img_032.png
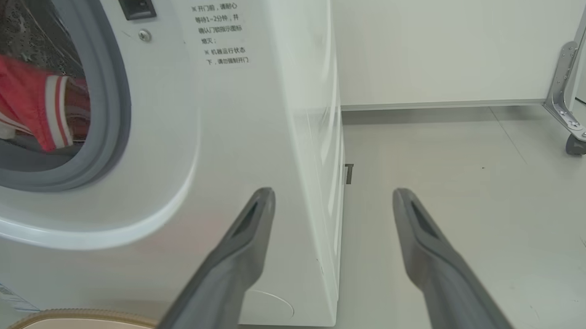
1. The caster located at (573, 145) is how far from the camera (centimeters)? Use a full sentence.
The caster located at (573, 145) appears at a camera distance of 64.9 centimetres.
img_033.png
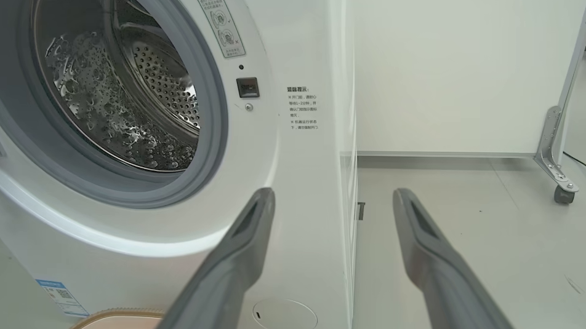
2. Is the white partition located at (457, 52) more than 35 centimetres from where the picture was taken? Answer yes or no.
yes
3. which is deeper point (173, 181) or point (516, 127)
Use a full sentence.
Between point (173, 181) and point (516, 127), the one lying at greater depth is point (516, 127).
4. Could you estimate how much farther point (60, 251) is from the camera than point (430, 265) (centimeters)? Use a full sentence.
How much farther point (60, 251) is than point (430, 265) from the camera: 42.9 centimetres.
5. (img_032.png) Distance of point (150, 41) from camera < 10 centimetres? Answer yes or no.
no
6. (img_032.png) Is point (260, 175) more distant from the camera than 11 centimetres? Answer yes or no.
yes
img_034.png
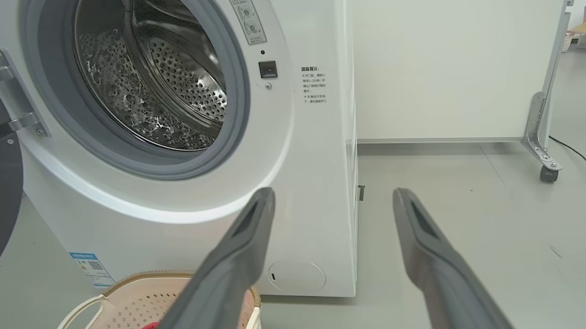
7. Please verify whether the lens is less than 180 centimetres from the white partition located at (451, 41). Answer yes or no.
yes
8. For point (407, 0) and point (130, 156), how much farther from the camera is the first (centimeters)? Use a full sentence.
How much farther point (407, 0) is than point (130, 156) from the camera: 28.7 centimetres.
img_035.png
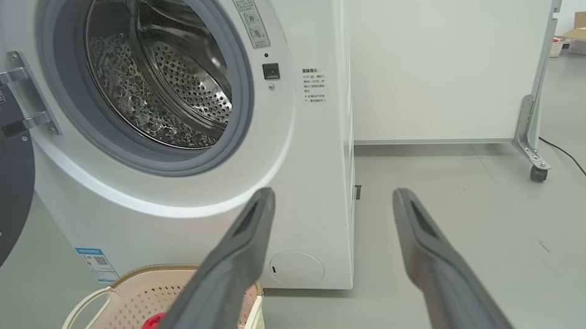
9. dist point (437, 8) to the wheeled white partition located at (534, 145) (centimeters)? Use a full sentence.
The real-world distance between point (437, 8) and the wheeled white partition located at (534, 145) is approximately 58.8 centimetres.
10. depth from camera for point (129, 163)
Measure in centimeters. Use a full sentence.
In this image, the depth of point (129, 163) is roughly 53.0 centimetres.
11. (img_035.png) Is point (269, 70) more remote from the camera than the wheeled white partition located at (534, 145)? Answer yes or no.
no
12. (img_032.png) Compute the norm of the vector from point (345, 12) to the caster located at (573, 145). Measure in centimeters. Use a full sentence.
The 3D distance between point (345, 12) and the caster located at (573, 145) comes to 63.3 centimetres.
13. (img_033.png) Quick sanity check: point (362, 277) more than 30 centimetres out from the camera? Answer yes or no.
yes
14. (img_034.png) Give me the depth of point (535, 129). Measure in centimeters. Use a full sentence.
The camera sees point (535, 129) at a depth of 89.7 centimetres.
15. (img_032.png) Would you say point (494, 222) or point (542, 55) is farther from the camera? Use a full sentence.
Of point (494, 222) and point (542, 55), the camera is farther from point (542, 55).
